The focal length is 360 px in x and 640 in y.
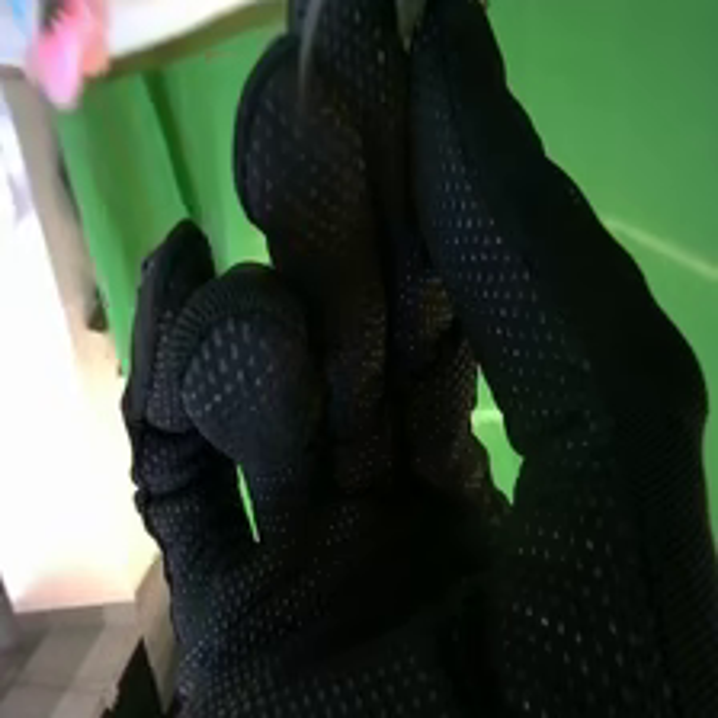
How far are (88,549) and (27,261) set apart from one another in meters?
1.395

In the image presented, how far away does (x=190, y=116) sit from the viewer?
779 millimetres

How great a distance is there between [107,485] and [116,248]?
108.28 inches

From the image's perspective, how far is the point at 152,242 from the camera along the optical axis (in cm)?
85.7

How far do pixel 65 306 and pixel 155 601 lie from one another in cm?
165.3

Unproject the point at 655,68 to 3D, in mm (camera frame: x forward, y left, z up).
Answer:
(631, -515, 284)

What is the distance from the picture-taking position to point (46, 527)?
3017 millimetres

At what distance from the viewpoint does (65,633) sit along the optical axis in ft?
10.436

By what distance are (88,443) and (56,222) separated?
0.980 m

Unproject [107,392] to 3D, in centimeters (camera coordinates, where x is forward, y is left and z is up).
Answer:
(301.0, 213.7, -17.2)

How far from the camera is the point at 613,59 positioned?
635mm

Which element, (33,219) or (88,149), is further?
(33,219)

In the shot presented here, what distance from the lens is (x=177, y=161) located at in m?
0.806

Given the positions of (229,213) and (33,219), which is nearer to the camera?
(229,213)

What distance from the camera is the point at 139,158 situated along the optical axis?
0.803m

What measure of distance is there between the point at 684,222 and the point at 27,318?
12.079 ft

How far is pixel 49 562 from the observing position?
3.083 m

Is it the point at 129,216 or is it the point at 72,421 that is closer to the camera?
the point at 129,216

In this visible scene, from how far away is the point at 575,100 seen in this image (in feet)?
2.138

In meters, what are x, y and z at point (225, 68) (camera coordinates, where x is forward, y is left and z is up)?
(0.750, 0.284, 0.337)

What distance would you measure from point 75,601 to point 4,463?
847mm
